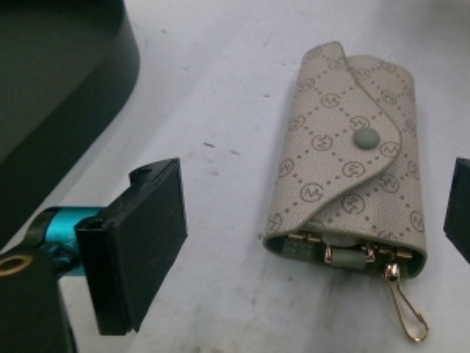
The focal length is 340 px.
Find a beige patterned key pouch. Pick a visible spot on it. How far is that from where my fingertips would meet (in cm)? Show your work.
Where the fingertips would meet: at (314, 196), depth ≈ 11.4 cm
Beige patterned key pouch: at (347, 212), depth ≈ 12.3 cm
Forward = object depth - fingertip depth = 12.3 - 11.4 = 0.9 cm
Right of the fingertips ≈ 1.3 cm
Down from the fingertips ≈ 0.6 cm
Distance = √(forward² + right² + down²) = √(0.9² + 1.3² + 0.6²) = 1.7 cm
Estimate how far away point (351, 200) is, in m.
0.126
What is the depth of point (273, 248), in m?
0.134
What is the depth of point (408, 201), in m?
0.132
